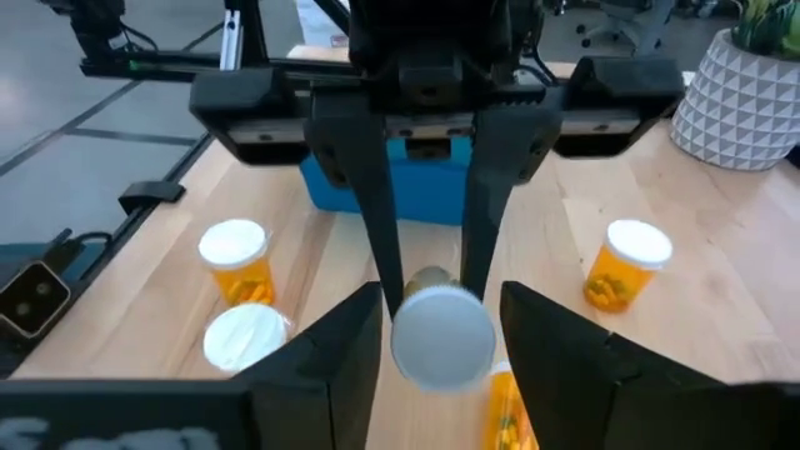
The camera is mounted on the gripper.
Q: Going sideways, which direction moves the gripper away from the bottle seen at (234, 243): right or left?
A: Right.
Q: The pale round cap seen at (640, 244) is fixed. To meet it, should the white cap seen at (443, 329) go farther from the camera or closer to the camera? Reply with one of those two words.
A: Farther.
Q: Looking at this wrist camera image, in which direction, left or right, would the pale round cap seen at (640, 244) have to be shifted to sit in line with the gripper?
A: Left.
Q: In the picture, would the pale round cap seen at (640, 244) be moved right or left to get to the white cap seen at (443, 329)?
A: Left.
Q: Relative to where the bottle is, is the white cap seen at (443, 329) closer to the lens or farther from it?
A: Closer.
Q: Up or down in the image: which way must the pale round cap seen at (640, 244) move to reach the white cap seen at (443, 329)?
A: Down.
Q: Using the white cap seen at (443, 329) as the origin, is the bottle up or down along the image's vertical axis?
A: Up.
